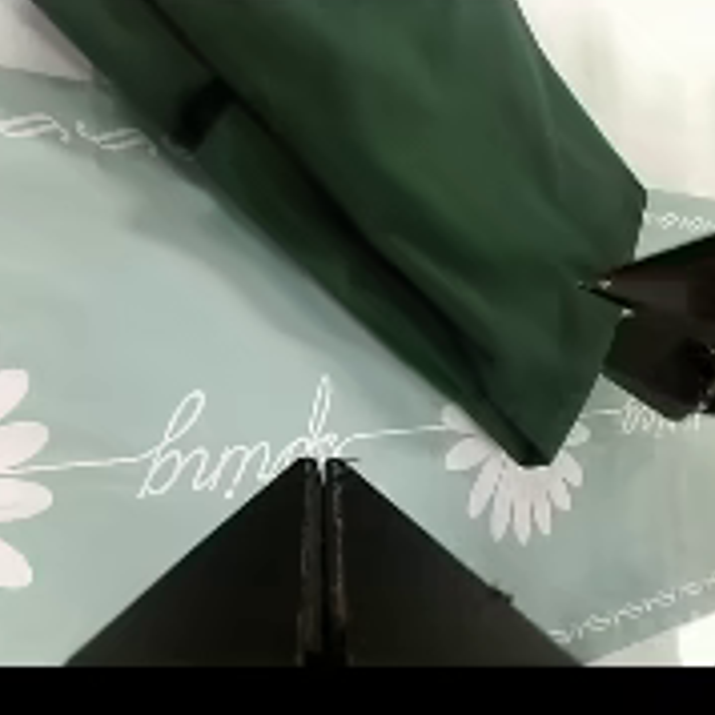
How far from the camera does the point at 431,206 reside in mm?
406

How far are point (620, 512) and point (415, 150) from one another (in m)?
0.254

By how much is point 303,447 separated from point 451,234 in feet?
0.365

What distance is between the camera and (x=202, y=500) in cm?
35.7

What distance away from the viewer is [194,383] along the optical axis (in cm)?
35.7

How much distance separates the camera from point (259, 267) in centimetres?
38.0

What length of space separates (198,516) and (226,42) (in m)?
0.175

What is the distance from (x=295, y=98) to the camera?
36.5cm

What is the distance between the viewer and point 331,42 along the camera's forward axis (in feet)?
1.224

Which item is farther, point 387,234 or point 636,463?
point 636,463

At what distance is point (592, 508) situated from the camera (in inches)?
20.66

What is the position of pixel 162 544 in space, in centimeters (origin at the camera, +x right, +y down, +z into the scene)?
(-7.0, 6.7, 34.5)

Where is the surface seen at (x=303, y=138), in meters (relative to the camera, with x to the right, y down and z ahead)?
(-0.021, -0.084, 0.370)

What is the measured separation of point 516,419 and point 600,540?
0.119 m

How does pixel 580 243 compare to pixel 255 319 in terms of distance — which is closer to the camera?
pixel 255 319

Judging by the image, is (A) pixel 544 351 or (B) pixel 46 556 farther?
(A) pixel 544 351

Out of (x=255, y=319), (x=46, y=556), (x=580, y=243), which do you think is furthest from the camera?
(x=580, y=243)

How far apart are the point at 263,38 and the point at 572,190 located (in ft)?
0.631

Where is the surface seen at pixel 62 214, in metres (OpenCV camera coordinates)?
(-0.100, -0.048, 0.325)

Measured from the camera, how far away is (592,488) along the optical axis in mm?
526

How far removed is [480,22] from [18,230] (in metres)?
0.240

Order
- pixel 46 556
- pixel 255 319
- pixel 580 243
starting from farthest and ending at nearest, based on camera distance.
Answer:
pixel 580 243 > pixel 255 319 > pixel 46 556

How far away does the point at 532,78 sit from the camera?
0.462 meters
